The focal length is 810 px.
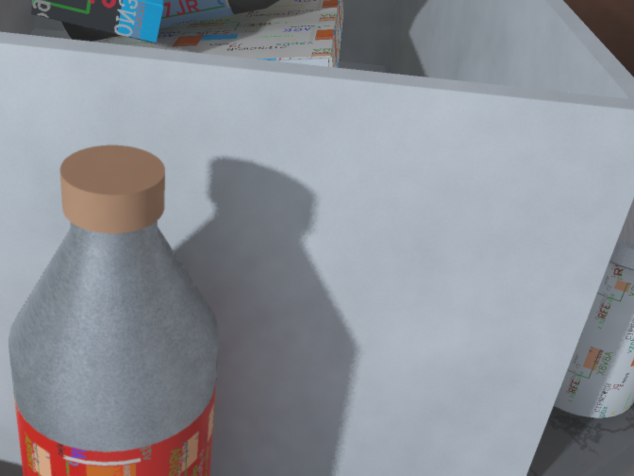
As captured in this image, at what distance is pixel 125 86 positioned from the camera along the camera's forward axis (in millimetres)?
282

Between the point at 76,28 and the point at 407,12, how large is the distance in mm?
345

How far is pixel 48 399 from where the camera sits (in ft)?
0.814

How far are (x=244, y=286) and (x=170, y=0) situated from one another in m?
0.294

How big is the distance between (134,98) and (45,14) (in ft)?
0.731

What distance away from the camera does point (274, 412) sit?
0.371 metres

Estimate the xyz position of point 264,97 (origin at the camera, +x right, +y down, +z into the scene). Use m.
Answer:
(-0.018, -0.049, 0.285)

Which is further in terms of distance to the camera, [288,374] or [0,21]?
[0,21]

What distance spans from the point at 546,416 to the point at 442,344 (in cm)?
7.1

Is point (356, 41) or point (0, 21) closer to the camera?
point (0, 21)

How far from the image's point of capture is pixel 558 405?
18.40 inches

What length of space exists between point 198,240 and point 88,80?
7.4 cm

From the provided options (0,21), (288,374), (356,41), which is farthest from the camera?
(356,41)

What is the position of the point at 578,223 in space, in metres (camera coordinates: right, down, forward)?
(0.104, -0.006, 0.319)

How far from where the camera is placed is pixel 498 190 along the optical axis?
309mm

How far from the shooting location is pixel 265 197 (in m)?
0.308

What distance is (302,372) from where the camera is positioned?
358mm

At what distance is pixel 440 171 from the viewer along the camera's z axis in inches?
11.96

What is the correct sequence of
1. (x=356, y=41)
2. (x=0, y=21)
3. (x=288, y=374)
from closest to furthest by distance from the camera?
(x=288, y=374) < (x=0, y=21) < (x=356, y=41)

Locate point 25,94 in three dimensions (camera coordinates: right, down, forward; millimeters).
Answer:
(-101, -50, 282)

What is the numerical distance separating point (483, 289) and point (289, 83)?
12.1 centimetres

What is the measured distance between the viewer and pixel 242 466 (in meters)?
0.391
